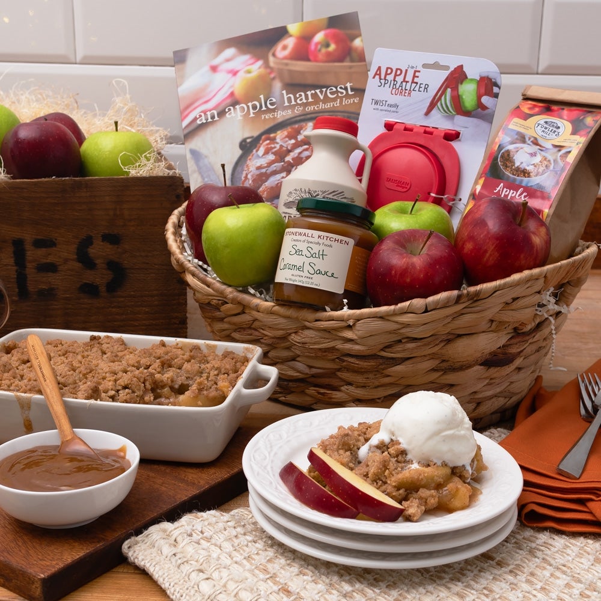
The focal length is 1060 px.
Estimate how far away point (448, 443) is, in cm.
79.3
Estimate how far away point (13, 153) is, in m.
1.10
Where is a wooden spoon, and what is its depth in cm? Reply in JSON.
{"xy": [55, 399], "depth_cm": 86.3}
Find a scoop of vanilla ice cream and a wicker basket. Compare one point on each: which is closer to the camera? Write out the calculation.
Scoop of vanilla ice cream: pixel (427, 429), depth: about 79.3 cm
Wicker basket: pixel (399, 337), depth: about 91.4 cm
Comparison: 79.3 < 91.4
Closer to the camera: scoop of vanilla ice cream
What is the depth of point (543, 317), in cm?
97.2
